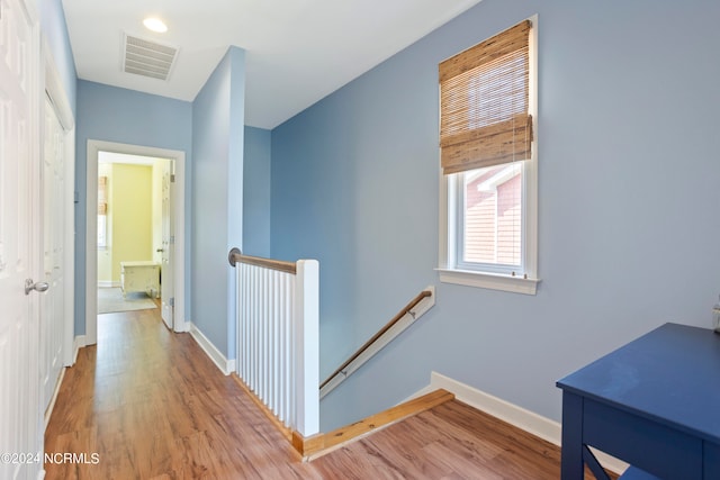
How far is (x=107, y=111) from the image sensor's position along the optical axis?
11.8 ft

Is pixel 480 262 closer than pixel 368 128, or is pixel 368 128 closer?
pixel 480 262

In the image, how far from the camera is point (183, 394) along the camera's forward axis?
2457 millimetres

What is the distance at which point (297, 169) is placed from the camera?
4371 millimetres

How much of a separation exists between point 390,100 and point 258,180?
2.55 meters

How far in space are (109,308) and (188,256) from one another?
216cm

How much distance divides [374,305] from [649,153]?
214 cm

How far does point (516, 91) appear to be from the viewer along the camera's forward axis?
2.03 metres

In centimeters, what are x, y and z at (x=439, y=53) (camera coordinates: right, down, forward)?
(55, -130, 253)

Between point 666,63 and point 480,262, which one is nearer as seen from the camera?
point 666,63

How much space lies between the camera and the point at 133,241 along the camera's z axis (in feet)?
24.2

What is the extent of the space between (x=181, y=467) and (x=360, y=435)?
2.80ft

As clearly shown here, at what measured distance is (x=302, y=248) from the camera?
4.23m

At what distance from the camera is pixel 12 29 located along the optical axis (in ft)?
4.07

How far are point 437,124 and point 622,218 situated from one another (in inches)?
51.0

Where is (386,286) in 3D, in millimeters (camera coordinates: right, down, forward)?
(218, 379, 2988)

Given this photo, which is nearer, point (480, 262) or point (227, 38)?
point (480, 262)

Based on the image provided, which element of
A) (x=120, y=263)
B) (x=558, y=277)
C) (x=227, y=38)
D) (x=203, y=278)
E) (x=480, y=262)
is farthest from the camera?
(x=120, y=263)

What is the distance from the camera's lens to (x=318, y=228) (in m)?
3.92

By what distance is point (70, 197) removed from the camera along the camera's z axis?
3.07 m

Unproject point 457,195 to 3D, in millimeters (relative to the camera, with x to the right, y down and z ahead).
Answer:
(655, -303, 2443)

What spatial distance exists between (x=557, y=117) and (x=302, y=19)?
177cm

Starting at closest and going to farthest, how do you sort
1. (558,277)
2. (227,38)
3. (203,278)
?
(558,277)
(227,38)
(203,278)
